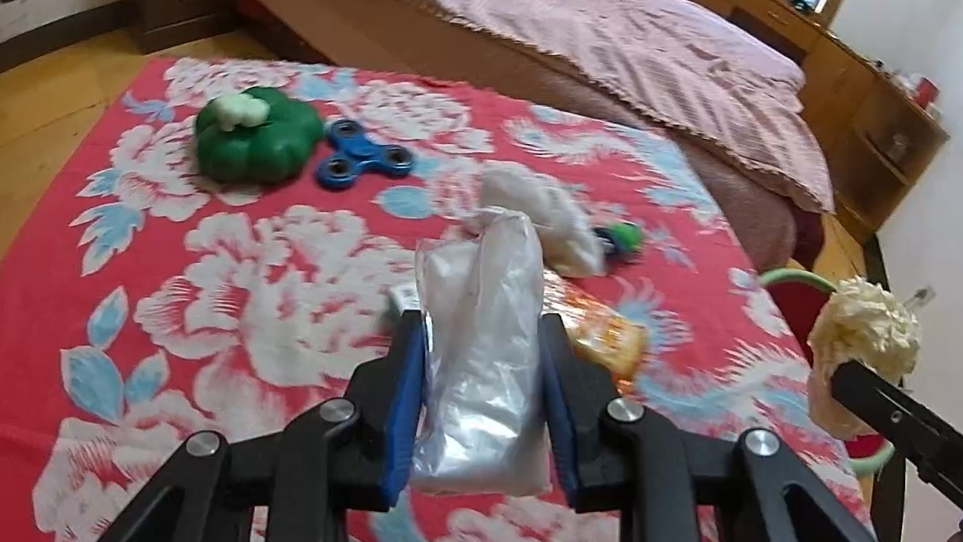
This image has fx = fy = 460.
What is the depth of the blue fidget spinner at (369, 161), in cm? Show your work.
Physical size ≈ 5.8 cm
Edges: (332, 152), (411, 171)
Size in the image = √((411 - 332)² + (171 - 152)²) = 81 px
Depth = focal length · physical size / size in the image = 460 · 5.8 / 81 = 32.9 cm
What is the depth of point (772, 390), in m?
0.26
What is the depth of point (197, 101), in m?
0.31
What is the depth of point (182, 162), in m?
0.26
